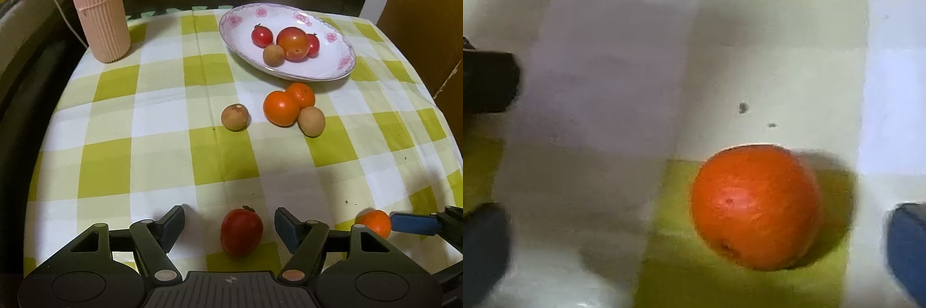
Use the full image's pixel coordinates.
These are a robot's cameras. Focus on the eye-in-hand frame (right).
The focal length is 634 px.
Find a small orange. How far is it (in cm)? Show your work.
Position in the image: (756, 216)
Edge pixels: (688, 208), (823, 208)
Span in the image = 823 − 688 = 135 px
Actual span ≈ 3.2 cm
Distance from the camera = focal length × actual span ÷ span in the image = 634 × 3.2 ÷ 135 = 15.0 cm
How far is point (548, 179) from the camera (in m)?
0.19
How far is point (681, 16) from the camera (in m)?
0.20
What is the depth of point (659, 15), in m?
0.20
